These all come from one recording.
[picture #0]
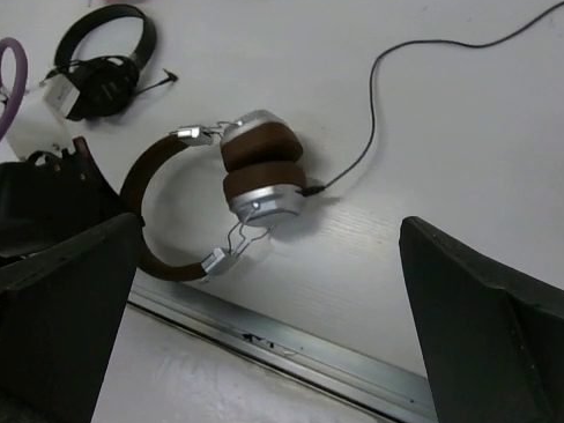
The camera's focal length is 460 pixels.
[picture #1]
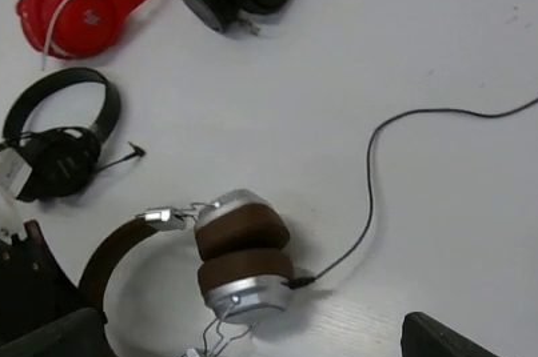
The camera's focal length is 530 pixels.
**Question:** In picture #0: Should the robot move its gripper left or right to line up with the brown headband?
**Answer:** left

